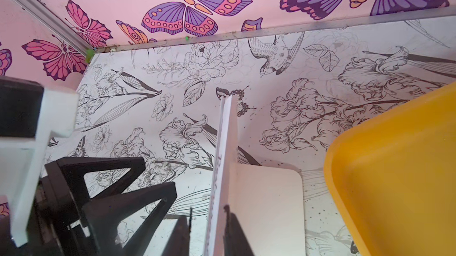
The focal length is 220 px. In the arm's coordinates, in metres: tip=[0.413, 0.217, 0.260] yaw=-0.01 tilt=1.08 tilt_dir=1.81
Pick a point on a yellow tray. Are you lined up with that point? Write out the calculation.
Yellow tray: pixel (421, 169)
Going straight down, the gripper lands at: (283, 244)
Error right in the picture ≈ 0.172 m
Error up in the picture ≈ 0.071 m
Picture right, in the arm's axes = (cos(yaw), sin(yaw)) = (cos(-0.01), sin(-0.01)) = (1.000, -0.010)
Picture up, in the arm's axes = (-sin(yaw), cos(yaw)) = (0.010, 1.000)
Move = error right * picture right + error up * picture up = 0.172 * (1.000, -0.010) + 0.071 * (0.010, 1.000) = (0.173, 0.069) m
Goal = tip + move = (0.413, 0.217) + (0.173, 0.069) = (0.586, 0.286) m
Distance to move = sqrt(0.173^2 + 0.069^2) = 0.186 m
Lined up (within 0.02 m)? 0.186 >= 0.02, so no
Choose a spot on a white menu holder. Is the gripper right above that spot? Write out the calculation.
White menu holder: pixel (262, 193)
Going straight down, the gripper lands at: (283, 244)
Error right in the picture ≈ -0.016 m
Error up in the picture ≈ 0.059 m
Picture right, in the arm's axes = (cos(yaw), sin(yaw)) = (cos(-0.01), sin(-0.01)) = (1.000, -0.010)
Picture up, in the arm's axes = (-sin(yaw), cos(yaw)) = (0.010, 1.000)
Move = error right * picture right + error up * picture up = -0.016 * (1.000, -0.010) + 0.059 * (0.010, 1.000) = (-0.015, 0.059) m
Goal = tip + move = (0.413, 0.217) + (-0.015, 0.059) = (0.398, 0.276) m
Distance to move = sqrt((-0.015)^2 + 0.059^2) = 0.061 m
Lined up (within 0.02 m)? 0.061 >= 0.02, so no
